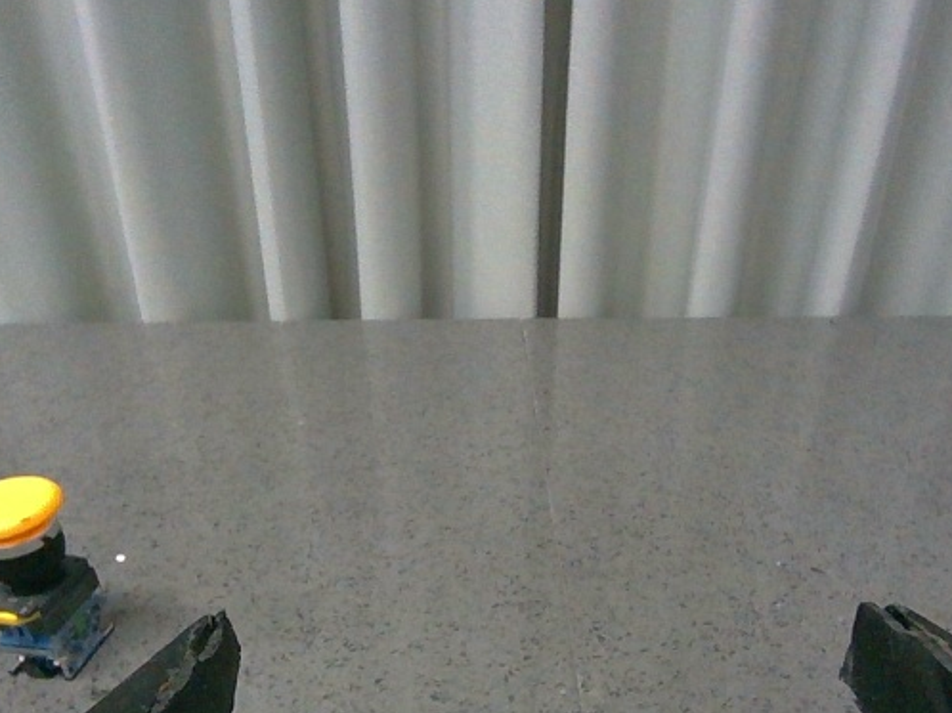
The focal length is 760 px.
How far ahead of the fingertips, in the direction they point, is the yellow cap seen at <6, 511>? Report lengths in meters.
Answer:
Roughly 0.158 meters ahead of the tips.
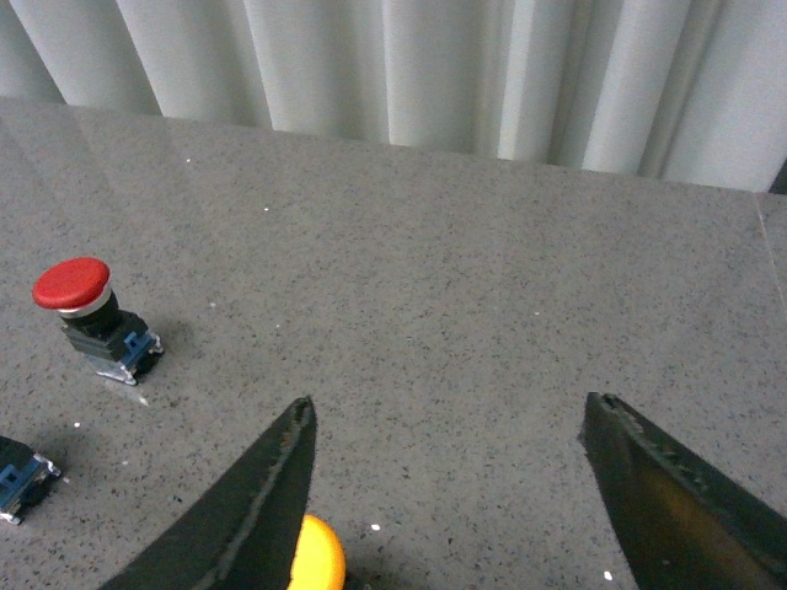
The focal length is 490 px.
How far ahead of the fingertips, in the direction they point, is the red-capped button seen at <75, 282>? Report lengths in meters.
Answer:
Roughly 0.158 meters ahead of the tips.
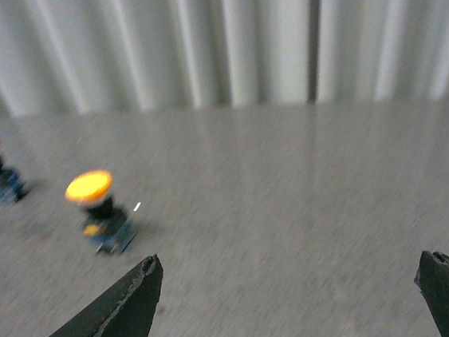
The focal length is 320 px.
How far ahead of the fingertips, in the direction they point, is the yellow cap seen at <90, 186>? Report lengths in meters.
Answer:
Roughly 0.175 meters ahead of the tips.
